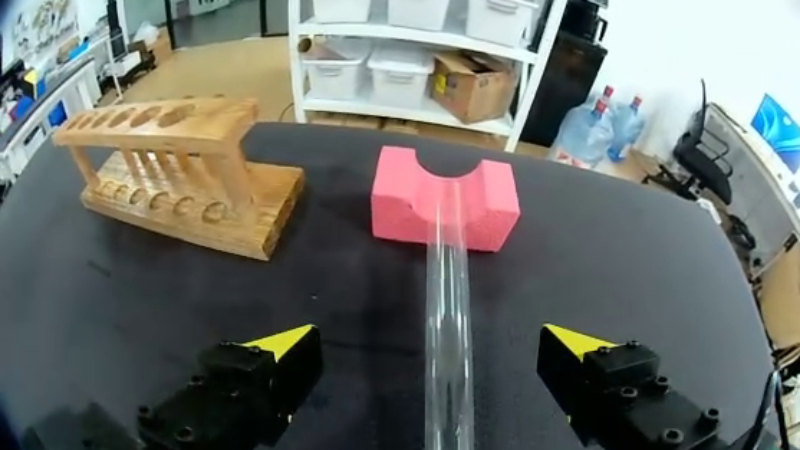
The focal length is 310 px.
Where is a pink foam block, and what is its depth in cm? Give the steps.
Location: (407, 197)
Edges: (374, 190), (519, 211)
Size in pixels = √((519 − 374)² + (211 − 190)²) = 147 px
Real size ≈ 7.9 cm
Distance from the camera = focal length × real size / size in pixels = 310 × 7.9 / 147 = 16.7 cm
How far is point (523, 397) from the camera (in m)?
0.132
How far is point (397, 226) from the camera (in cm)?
17.3
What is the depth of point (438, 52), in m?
1.313
